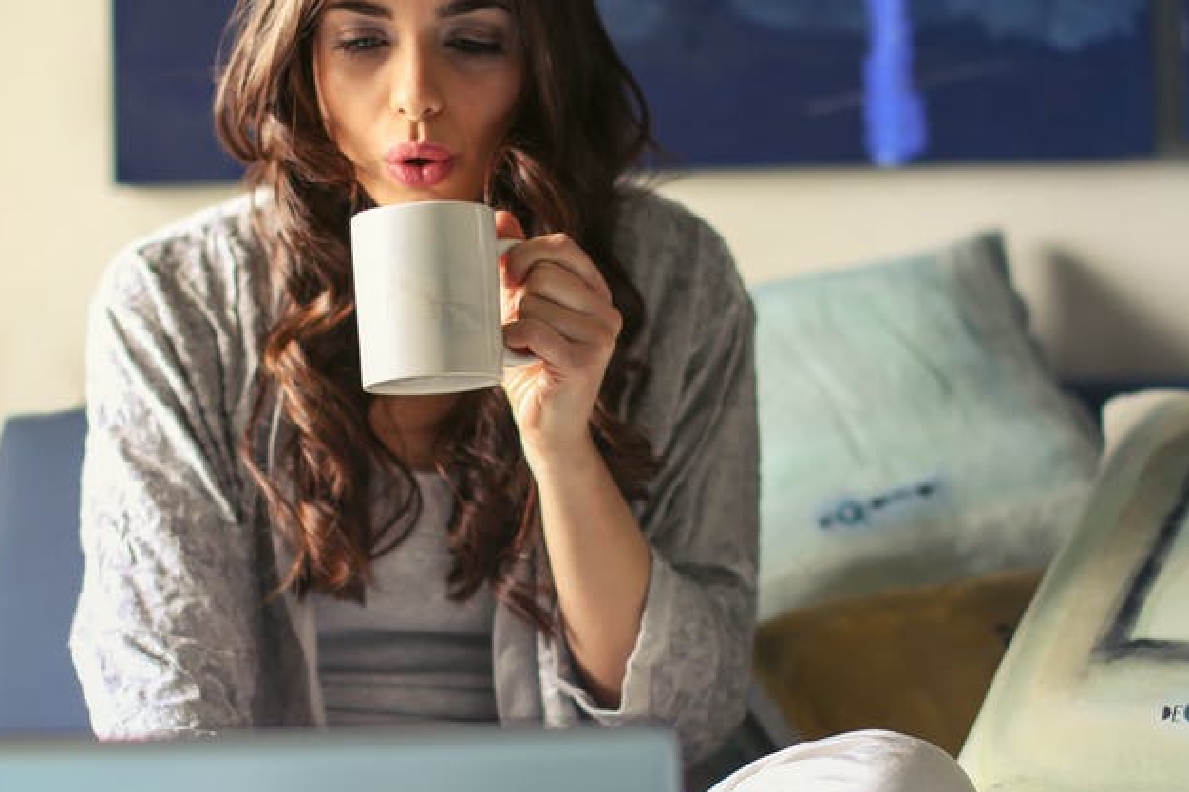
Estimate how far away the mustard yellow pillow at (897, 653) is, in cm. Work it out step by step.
Edge pixels: (757, 636), (1035, 593)
Actual size ≈ 23.6 cm
Apparent size = sqrt((1035 - 757)^2 + (636 - 593)^2) = 281 px
Focal length ≈ 2230 px
Distance from the camera = focal length * actual size / apparent size = 2230 * 23.6 / 281 = 187.3 cm
